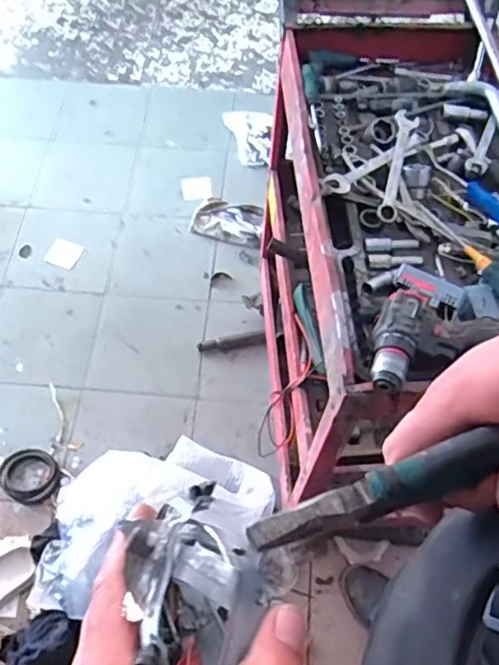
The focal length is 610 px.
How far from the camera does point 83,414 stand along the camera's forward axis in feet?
5.05

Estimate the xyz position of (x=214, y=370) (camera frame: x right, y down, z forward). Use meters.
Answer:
(-0.093, 0.102, 1.626)

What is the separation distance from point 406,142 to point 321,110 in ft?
0.48

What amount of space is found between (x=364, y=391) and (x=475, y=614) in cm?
41.0

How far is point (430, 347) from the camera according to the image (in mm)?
716

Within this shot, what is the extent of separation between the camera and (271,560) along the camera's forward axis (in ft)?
4.45

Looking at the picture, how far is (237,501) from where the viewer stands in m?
1.34

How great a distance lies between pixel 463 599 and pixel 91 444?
1293 millimetres

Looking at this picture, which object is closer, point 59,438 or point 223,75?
point 59,438

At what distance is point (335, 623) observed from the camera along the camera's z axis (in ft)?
4.30

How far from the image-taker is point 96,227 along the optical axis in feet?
6.02

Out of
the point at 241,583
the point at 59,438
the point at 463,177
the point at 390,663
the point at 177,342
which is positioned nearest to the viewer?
the point at 241,583

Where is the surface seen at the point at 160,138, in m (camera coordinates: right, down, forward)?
(-0.299, -0.652, 2.025)

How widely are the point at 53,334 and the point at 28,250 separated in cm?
30.6

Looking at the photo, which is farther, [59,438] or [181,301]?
[181,301]

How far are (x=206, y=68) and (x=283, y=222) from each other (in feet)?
3.82

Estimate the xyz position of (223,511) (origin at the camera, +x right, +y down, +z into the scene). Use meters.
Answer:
(-0.055, 0.383, 1.295)

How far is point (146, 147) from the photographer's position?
2.00 m

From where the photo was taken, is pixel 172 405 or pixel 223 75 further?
pixel 223 75

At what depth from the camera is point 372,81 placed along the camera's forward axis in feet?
3.54

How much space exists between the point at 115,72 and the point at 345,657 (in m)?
1.97

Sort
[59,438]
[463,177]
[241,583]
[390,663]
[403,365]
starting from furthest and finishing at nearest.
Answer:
[59,438] > [463,177] > [403,365] > [390,663] > [241,583]

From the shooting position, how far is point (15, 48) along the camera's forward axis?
7.232 feet
